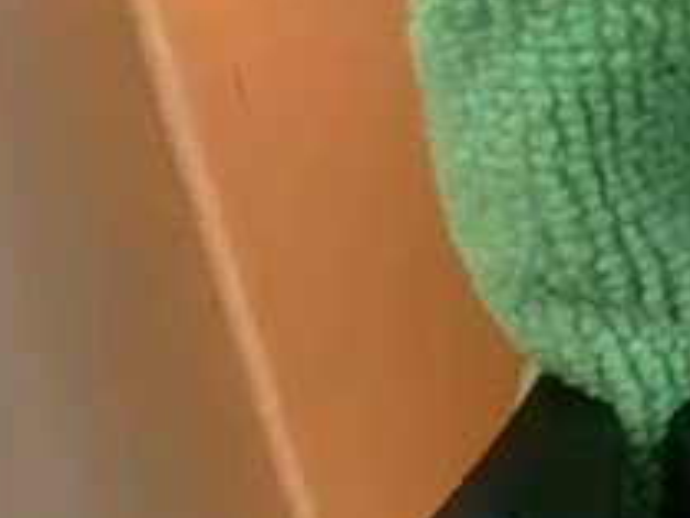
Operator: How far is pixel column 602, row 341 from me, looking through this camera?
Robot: 88 mm
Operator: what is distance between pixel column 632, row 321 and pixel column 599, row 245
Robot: 7 mm
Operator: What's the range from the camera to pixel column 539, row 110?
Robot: 89 mm
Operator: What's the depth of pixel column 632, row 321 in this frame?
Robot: 88 mm
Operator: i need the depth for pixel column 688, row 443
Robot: 76 mm
